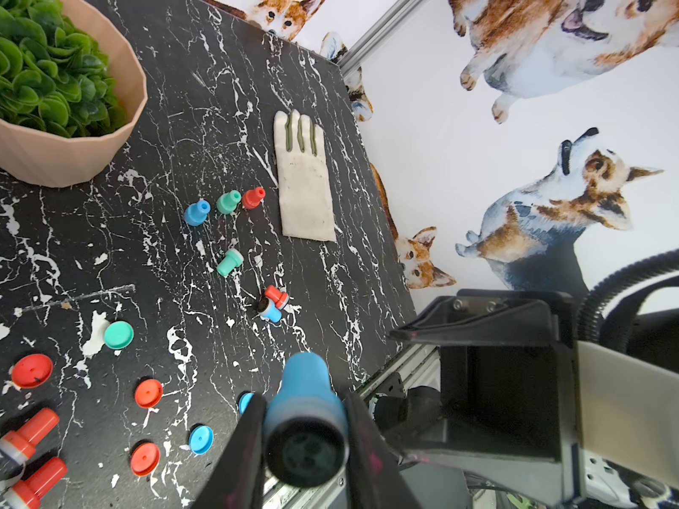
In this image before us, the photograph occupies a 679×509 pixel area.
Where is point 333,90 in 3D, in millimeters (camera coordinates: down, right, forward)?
(-384, -18, 708)

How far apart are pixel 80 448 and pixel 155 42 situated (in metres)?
0.478

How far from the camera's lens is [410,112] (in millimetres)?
723

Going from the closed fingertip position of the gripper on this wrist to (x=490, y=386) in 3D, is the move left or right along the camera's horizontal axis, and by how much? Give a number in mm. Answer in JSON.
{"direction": "right", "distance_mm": 100}

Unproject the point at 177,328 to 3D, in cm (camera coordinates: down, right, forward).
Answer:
(8.2, -19.4, 32.2)

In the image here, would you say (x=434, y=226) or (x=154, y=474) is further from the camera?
(x=434, y=226)

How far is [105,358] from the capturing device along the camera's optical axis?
0.871 feet

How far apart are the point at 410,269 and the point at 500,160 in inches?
12.13

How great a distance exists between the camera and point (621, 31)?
0.503m

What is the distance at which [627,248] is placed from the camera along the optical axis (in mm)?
533

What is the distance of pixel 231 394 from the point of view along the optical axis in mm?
353

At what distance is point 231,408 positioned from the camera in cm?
34.9

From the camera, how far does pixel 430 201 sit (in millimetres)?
725

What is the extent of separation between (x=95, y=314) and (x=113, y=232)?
8.5 centimetres

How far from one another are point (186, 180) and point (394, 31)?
2.122 feet

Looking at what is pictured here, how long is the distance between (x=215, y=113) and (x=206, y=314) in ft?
0.964

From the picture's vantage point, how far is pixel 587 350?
0.160m

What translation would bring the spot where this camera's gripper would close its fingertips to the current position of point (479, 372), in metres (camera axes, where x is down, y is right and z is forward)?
(0.021, 0.097, 0.096)

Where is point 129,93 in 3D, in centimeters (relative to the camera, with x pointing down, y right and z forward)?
(-14.3, -20.0, 24.7)

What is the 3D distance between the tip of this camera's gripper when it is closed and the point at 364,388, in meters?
0.490

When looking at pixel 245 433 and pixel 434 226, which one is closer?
pixel 245 433

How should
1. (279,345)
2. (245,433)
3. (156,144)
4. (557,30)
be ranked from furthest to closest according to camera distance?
(557,30), (279,345), (156,144), (245,433)

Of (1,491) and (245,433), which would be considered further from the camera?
(1,491)

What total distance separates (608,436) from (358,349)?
1.392 feet

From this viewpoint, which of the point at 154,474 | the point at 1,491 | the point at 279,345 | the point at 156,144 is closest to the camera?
the point at 1,491

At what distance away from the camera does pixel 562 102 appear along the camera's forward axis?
21.91 inches

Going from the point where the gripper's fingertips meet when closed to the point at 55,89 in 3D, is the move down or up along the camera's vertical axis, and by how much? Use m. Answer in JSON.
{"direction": "up", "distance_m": 0.166}
